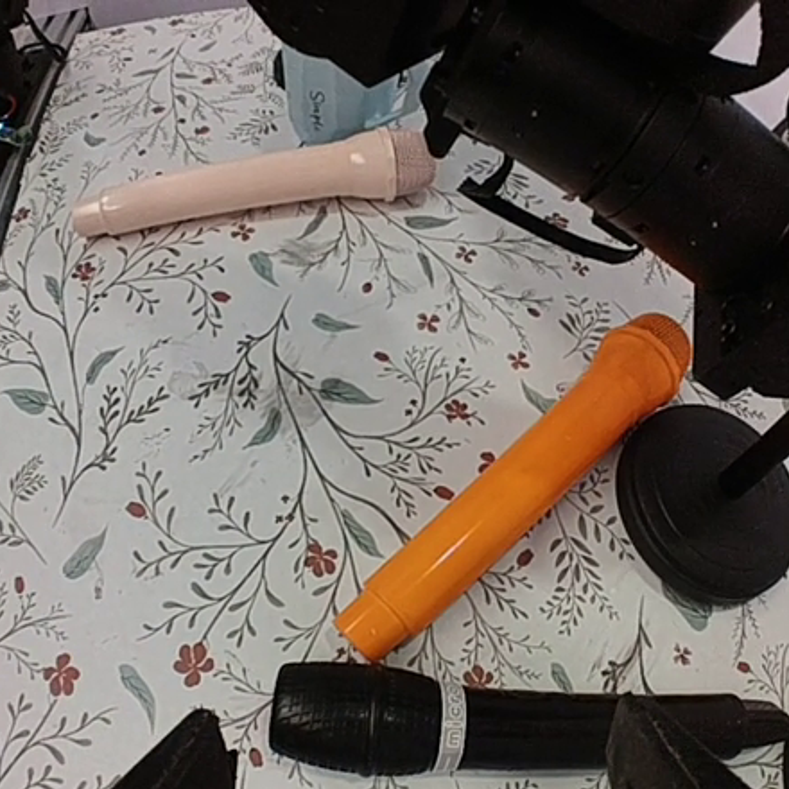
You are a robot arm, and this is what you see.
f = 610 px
1. Which way is the orange microphone at (644,357) from the fingertips, left or right, and how far? Report lengths in metres. Tell me briefly.
Should be 0.116 meters to the right.
2. Tell the distance of the fingers tips to the pink microphone at (377,165). Report lengths in metres. Tell me briefly.
approx 0.334 meters
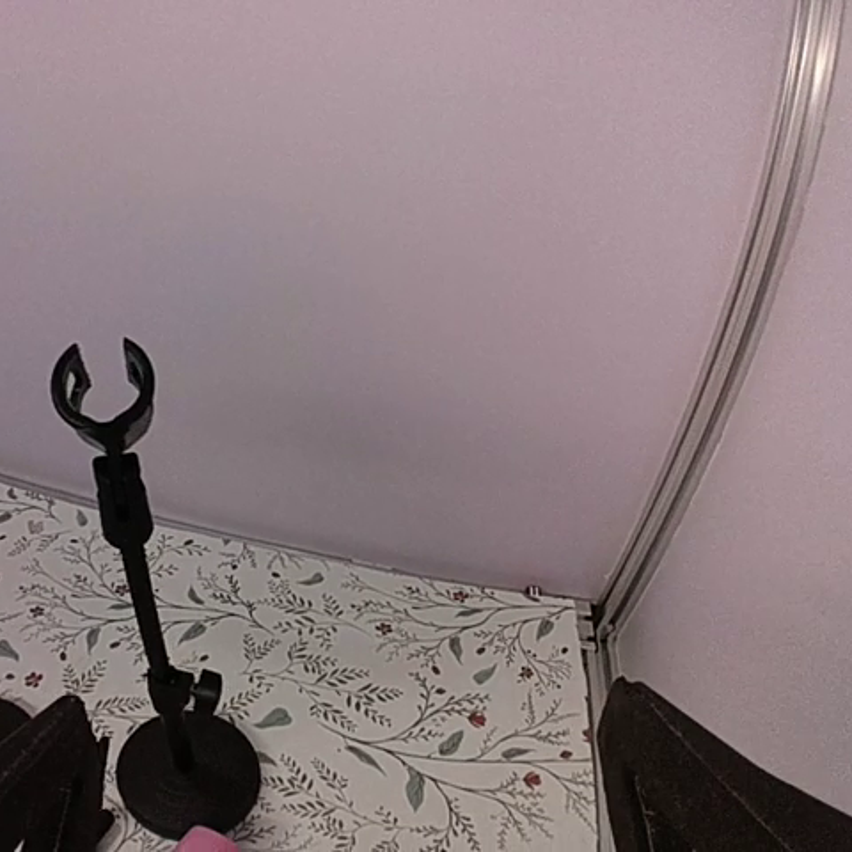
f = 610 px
3. Which way is the tallest stand at (189,771) from the fingertips, left or right, and how far? Report lengths in metres. Tell me briefly.
Should be 0.114 meters to the left.
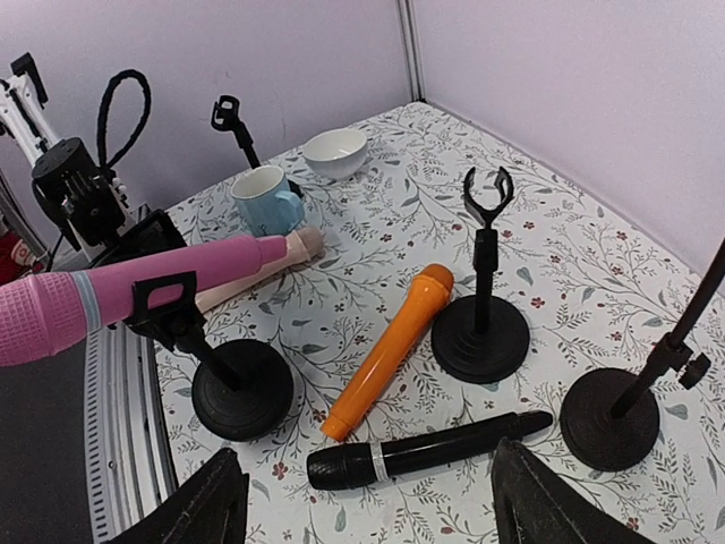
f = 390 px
4. Which way is the orange microphone at (428,295) from the fingertips, left or right, and how far? Report lengths in metres. Tell me briefly.
Should be 0.073 meters to the right.
